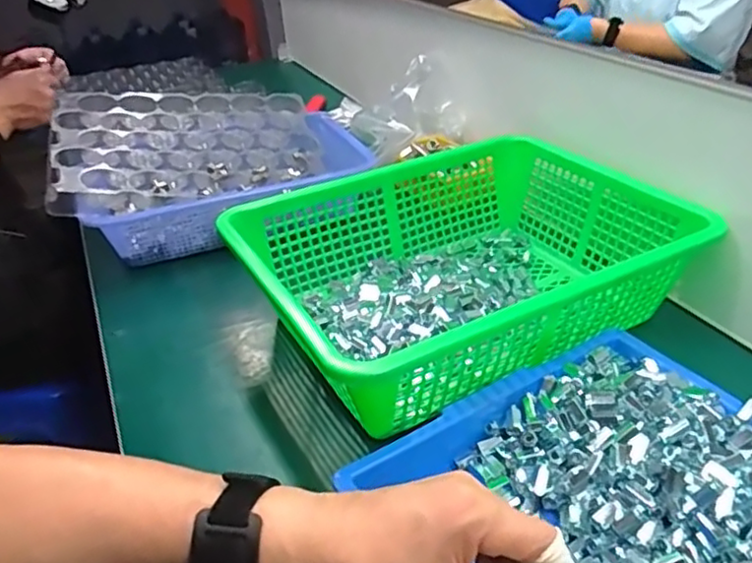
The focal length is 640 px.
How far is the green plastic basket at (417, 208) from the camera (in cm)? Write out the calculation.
Endpoints: (333, 390), (717, 214)
Real span: about 41.6 cm
Span in pixels = sqrt((717 - 333)^2 + (390 - 214)^2) = 422 px
Depth = focal length * real span / span in pixels = 640 * 41.6 / 422 = 63.1 cm
